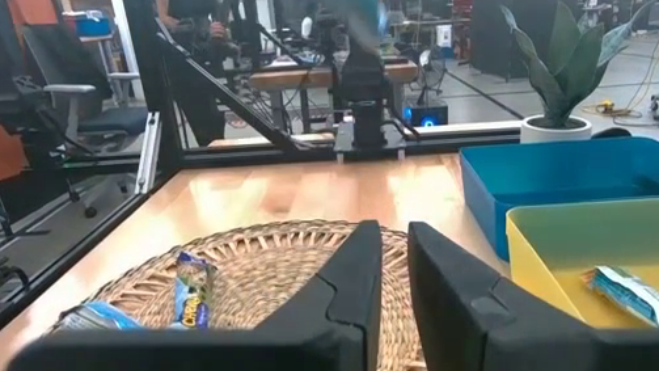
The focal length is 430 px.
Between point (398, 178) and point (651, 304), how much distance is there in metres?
0.401

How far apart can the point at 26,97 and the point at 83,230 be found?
318mm

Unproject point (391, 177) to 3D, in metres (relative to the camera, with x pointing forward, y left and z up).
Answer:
(0.671, -0.100, 0.013)

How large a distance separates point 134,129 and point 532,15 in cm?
402.7

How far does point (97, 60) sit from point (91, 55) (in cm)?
7.8

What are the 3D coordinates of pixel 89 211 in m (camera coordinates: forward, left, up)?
(0.666, 0.365, -0.040)

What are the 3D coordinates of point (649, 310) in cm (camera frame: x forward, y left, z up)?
(29.7, -24.0, -9.4)

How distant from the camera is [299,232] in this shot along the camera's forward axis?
0.516 m

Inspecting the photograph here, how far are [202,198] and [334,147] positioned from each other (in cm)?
24.4

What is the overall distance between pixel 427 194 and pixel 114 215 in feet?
1.484

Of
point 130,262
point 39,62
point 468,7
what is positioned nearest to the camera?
point 130,262

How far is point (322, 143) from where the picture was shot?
80.3 centimetres

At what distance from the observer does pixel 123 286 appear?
17.57 inches

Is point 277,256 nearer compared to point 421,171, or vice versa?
point 277,256

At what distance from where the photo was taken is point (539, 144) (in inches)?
21.17

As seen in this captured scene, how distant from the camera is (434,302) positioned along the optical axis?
0.263 ft

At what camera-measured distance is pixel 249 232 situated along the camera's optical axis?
52.8cm

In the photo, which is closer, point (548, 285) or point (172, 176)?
point (548, 285)

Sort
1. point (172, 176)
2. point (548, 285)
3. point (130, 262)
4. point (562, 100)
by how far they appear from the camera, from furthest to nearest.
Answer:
point (172, 176) > point (562, 100) > point (130, 262) > point (548, 285)

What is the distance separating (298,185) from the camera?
681 millimetres

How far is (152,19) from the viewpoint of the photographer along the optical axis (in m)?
0.716

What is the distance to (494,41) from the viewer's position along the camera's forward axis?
181.36 inches

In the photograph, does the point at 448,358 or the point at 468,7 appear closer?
the point at 448,358
